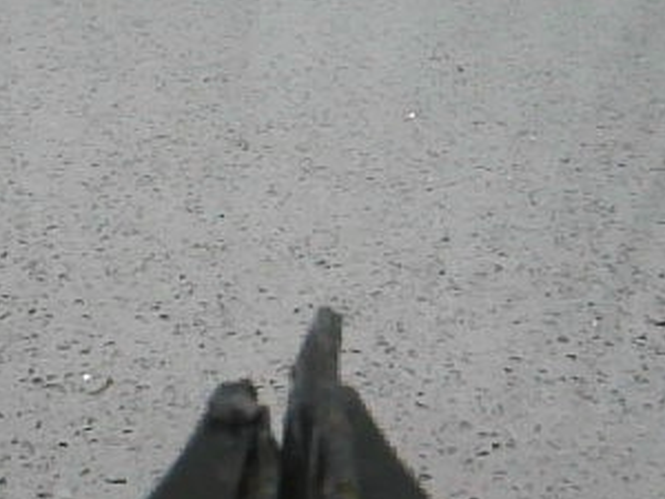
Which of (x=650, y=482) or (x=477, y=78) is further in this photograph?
(x=477, y=78)

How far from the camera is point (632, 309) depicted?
0.294 m

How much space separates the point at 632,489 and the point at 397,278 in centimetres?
9.1

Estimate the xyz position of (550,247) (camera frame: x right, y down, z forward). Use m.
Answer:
(0.064, -0.001, 0.322)

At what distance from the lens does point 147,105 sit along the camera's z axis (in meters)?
0.395

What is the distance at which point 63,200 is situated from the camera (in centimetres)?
32.4

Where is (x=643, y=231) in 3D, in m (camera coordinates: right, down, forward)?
(0.095, -0.006, 0.335)

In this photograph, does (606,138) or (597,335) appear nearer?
(597,335)

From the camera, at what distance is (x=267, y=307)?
0.921 ft

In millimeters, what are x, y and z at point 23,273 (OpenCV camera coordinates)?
(-82, 6, 285)

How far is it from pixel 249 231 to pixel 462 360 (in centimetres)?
8.1

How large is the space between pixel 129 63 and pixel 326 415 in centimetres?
34.9

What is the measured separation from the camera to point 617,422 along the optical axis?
0.249m

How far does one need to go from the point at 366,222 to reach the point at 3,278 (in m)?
0.107

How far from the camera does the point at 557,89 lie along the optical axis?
44.1 cm

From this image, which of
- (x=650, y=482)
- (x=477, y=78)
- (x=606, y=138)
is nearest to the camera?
(x=650, y=482)

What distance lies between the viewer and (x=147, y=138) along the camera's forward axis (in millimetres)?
369

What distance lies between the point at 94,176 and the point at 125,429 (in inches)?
5.02

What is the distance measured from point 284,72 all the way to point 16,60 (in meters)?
0.106

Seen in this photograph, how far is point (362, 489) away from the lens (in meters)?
0.093

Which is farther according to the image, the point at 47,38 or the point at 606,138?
the point at 47,38

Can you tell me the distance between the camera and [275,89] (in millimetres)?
418

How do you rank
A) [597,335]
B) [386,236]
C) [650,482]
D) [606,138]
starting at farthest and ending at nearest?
[606,138]
[386,236]
[597,335]
[650,482]
